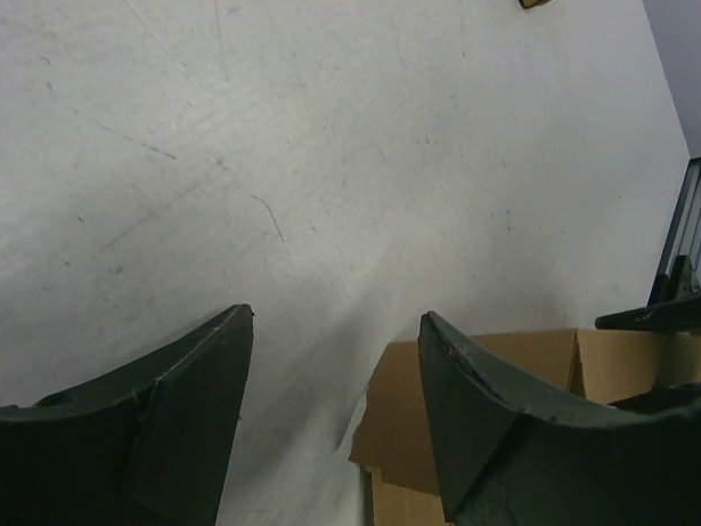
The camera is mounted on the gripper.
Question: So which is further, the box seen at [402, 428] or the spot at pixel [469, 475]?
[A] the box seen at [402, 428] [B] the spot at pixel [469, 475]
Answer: A

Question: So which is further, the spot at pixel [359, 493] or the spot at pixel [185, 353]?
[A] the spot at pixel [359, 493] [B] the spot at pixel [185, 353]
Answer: A

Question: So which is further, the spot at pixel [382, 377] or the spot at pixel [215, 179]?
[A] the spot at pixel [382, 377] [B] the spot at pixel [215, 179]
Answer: A

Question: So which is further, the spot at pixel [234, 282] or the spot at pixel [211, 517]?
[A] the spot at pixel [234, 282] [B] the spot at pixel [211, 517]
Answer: A

